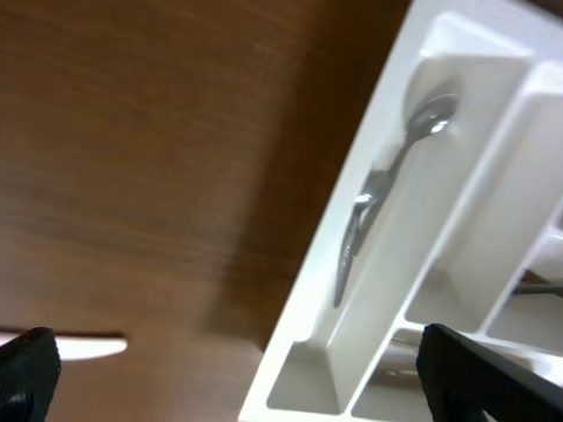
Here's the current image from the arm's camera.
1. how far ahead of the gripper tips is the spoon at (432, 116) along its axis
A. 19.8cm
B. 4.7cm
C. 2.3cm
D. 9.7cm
A
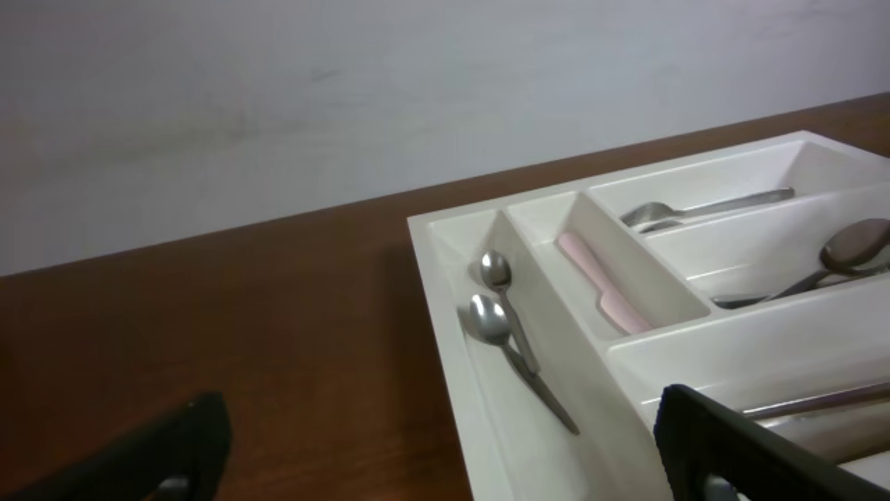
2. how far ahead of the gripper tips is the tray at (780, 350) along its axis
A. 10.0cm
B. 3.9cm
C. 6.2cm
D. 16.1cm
D
